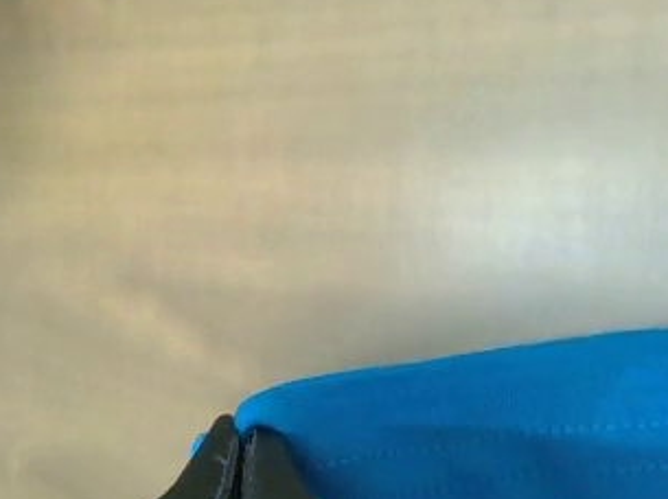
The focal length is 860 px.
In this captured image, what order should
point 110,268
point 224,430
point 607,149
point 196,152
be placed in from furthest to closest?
point 110,268 > point 196,152 > point 607,149 > point 224,430

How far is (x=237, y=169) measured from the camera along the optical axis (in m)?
0.239

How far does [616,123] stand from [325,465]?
90mm

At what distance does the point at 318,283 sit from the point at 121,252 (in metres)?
0.079

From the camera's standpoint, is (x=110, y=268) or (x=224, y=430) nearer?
(x=224, y=430)

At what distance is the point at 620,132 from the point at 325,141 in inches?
2.92

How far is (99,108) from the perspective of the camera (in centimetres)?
27.5

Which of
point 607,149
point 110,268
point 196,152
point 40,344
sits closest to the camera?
point 607,149

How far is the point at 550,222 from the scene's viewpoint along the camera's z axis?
185 mm

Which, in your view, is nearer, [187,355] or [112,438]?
[187,355]

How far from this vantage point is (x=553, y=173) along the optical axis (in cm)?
18.5

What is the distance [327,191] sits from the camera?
0.723ft

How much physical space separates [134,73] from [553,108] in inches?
5.30

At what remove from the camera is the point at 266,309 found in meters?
0.234

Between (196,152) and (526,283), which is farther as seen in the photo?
(196,152)

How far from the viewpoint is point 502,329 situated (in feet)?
0.628

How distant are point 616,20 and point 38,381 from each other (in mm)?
223

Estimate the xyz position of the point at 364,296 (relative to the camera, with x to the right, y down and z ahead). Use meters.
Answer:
(0.007, 0.012, 0.214)

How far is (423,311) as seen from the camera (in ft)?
0.668

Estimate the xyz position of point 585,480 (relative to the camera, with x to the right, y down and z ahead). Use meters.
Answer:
(0.045, 0.042, 0.154)

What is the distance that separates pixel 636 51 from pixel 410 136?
0.173 feet

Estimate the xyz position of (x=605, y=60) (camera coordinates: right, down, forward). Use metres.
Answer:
(0.054, -0.037, 0.178)

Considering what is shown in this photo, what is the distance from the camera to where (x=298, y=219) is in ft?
0.742
